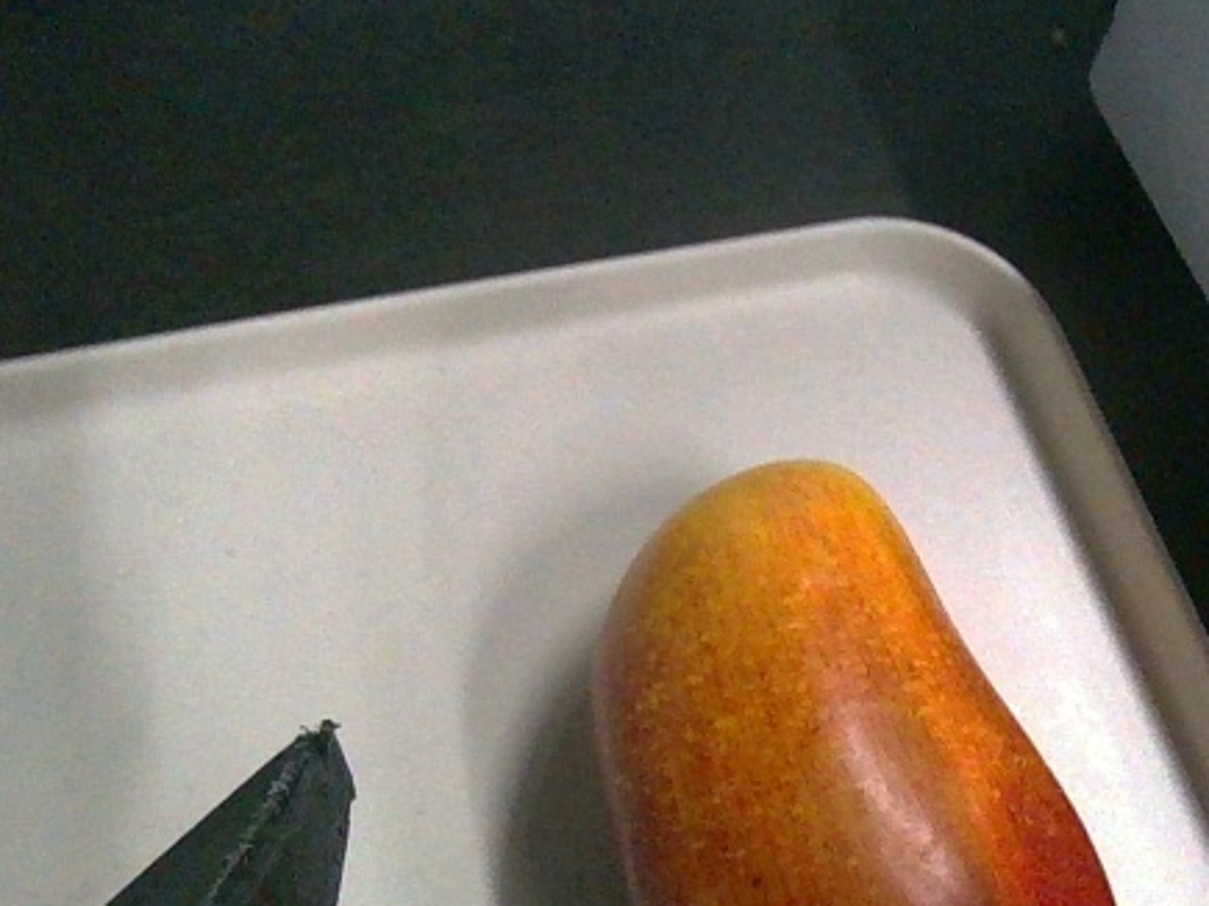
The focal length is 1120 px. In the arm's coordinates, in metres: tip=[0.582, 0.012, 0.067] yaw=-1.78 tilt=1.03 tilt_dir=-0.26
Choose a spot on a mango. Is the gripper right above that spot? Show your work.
Mango: at (860, 837)
Where the gripper would land: (771, 847)
Offset right in the image ≈ 0.010 m
Offset up in the image ≈ 0.000 m
Image right, in the arm's axes = (cos(yaw), sin(yaw)) = (cos(-1.78), sin(-1.78)) = (-0.208, -0.978)
Image up, in the arm's axes = (-sin(yaw), cos(yaw)) = (0.978, -0.208)
Move = offset right × image right + offset up × image up = 0.010 × (-0.208, -0.978) + 0.000 × (0.978, -0.208) = (-0.002, -0.010) m
New position = tip + move = (0.582, 0.012) + (-0.002, -0.010) = (0.580, 0.002) m
Length of the move = √((-0.002)² + (-0.010)²) = 0.010 m
Lined up (within 0.02 m)? 0.010 < 0.02, so yes
